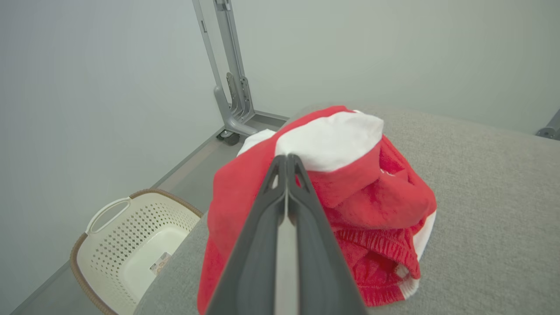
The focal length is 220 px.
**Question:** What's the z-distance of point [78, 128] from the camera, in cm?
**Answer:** approx. 45.4 centimeters

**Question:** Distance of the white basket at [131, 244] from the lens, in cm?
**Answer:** approx. 57.5 centimeters

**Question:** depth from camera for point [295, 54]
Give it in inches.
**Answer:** approx. 28.5 inches

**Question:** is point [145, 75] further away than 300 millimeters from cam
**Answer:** yes

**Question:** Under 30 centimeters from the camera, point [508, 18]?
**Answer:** no

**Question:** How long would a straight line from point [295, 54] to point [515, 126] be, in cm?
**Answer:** approx. 65.9 centimeters

